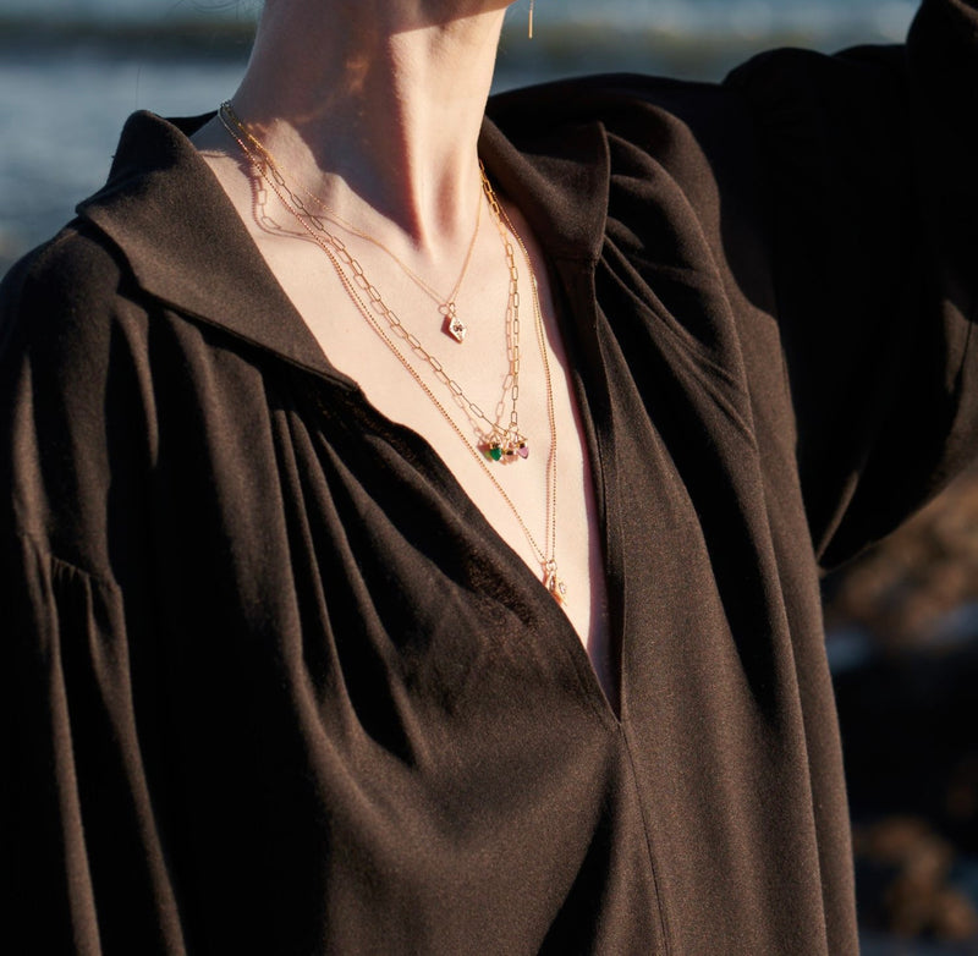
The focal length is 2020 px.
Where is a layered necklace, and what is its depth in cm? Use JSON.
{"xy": [394, 330], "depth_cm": 85.9}
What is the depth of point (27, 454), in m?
0.737
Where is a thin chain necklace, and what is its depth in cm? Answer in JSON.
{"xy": [395, 325], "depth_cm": 86.0}
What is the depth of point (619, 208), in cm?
93.1
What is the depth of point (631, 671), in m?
0.832
